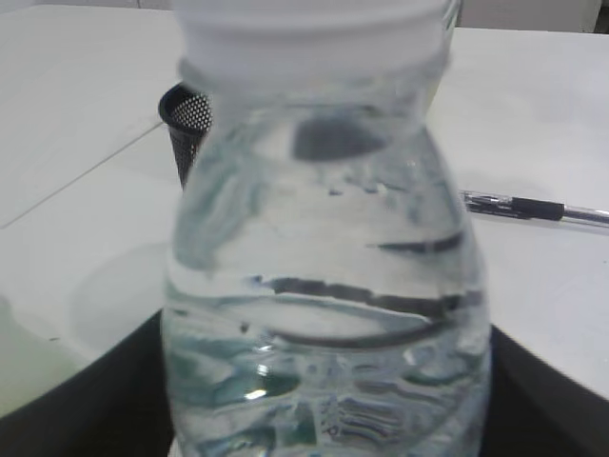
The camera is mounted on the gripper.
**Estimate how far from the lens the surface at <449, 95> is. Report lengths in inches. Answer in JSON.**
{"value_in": 18.5}

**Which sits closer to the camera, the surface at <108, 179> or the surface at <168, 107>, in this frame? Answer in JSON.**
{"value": "surface at <168, 107>"}

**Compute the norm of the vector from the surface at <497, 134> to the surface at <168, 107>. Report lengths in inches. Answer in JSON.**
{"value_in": 11.5}

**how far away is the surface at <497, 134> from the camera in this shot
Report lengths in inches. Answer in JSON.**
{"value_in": 15.6}

